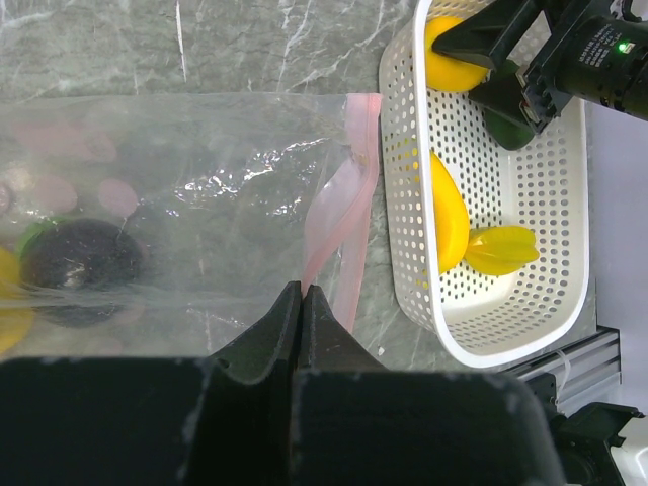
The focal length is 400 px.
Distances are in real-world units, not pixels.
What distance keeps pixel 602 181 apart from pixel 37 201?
0.752 metres

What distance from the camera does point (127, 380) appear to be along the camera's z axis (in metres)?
0.032

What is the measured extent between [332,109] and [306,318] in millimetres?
305

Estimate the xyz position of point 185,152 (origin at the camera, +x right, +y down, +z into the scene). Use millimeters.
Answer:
(-108, -74, 312)

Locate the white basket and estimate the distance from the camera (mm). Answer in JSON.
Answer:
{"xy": [401, 203], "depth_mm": 365}

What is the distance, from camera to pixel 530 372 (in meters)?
0.536

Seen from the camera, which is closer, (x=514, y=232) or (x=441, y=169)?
(x=441, y=169)

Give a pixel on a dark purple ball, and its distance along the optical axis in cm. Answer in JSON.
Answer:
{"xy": [81, 258], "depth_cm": 28.0}

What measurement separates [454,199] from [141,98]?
0.295m

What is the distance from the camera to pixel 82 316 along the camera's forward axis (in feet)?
0.924

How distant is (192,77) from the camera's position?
312mm

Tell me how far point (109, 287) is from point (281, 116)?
198mm

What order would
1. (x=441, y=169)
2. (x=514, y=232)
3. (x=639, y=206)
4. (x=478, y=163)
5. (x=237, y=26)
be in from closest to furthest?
(x=237, y=26), (x=441, y=169), (x=514, y=232), (x=478, y=163), (x=639, y=206)

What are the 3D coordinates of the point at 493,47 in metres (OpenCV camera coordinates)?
(0.132, -0.153, 0.302)

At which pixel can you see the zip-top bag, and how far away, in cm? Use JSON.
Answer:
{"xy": [203, 183], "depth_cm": 32.0}

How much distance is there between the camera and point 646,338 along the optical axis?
62.0 cm

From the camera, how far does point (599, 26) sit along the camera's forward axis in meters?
0.288

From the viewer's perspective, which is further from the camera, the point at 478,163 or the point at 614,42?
the point at 478,163

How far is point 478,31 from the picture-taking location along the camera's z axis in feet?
1.072

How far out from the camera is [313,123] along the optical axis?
366 millimetres
